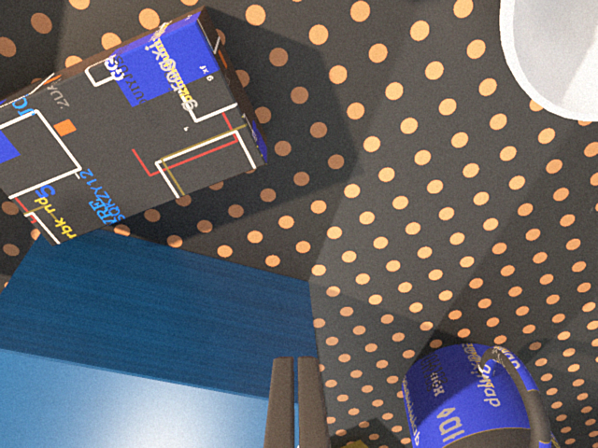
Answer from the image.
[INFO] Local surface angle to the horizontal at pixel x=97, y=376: 0 deg
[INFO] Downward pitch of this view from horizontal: 55 deg
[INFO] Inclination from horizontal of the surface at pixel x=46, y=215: 0 deg
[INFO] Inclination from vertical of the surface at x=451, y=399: 4 deg
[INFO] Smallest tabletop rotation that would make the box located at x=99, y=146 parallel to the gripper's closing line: 21 deg
